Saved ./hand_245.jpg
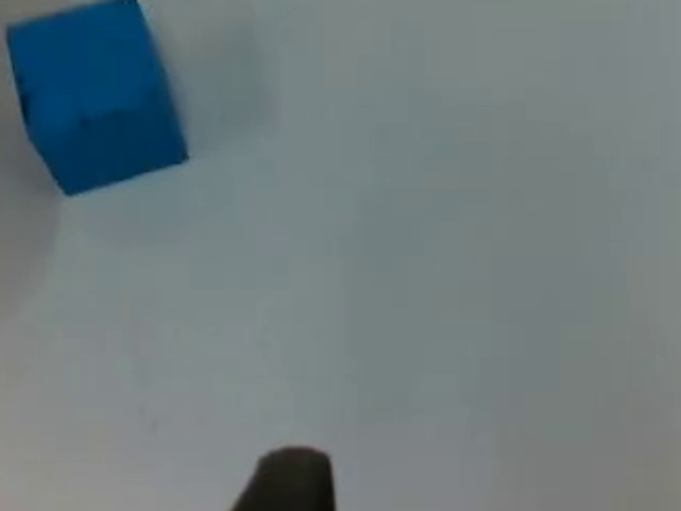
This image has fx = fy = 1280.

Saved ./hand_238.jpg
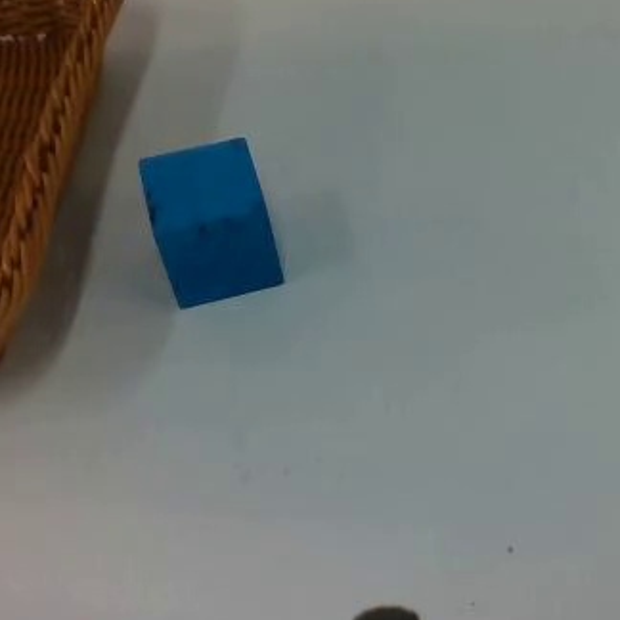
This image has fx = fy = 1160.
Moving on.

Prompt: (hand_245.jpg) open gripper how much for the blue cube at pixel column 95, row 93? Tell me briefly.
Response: Around 52 millimetres, I'd say.

